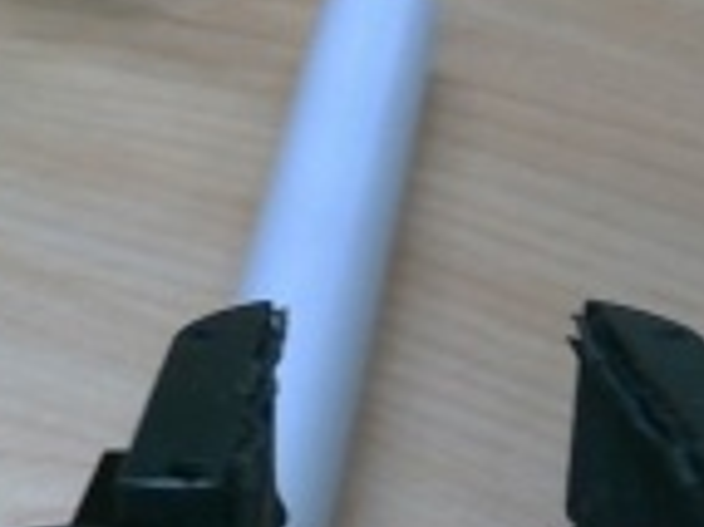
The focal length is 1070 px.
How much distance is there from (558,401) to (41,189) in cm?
11.3

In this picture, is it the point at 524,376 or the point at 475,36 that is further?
the point at 475,36

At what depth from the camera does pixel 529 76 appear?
0.763 feet

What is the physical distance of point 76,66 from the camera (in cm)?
24.2

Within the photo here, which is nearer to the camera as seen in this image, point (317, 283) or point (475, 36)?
point (317, 283)

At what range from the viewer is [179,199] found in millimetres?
218

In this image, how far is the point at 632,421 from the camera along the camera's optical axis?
0.083 metres

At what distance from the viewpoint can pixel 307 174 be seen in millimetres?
193

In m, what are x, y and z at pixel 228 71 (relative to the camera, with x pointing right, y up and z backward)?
(-0.027, 0.042, -0.239)

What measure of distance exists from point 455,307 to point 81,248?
75mm

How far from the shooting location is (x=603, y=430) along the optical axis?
0.089 metres

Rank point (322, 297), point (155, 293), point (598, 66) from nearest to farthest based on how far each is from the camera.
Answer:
1. point (322, 297)
2. point (155, 293)
3. point (598, 66)

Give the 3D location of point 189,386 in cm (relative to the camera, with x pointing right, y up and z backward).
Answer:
(-1.3, -1.0, -8.7)

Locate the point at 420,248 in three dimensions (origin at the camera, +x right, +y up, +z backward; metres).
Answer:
(0.013, 0.003, -0.208)

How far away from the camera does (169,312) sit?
0.664ft

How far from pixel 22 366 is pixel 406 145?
8.3 cm

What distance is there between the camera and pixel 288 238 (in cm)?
18.6

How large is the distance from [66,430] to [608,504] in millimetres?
125

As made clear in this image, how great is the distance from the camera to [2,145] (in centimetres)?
22.9

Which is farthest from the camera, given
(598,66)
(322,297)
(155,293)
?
(598,66)

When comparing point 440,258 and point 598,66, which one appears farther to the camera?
point 598,66

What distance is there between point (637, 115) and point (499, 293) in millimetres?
54

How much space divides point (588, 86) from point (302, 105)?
0.066 meters
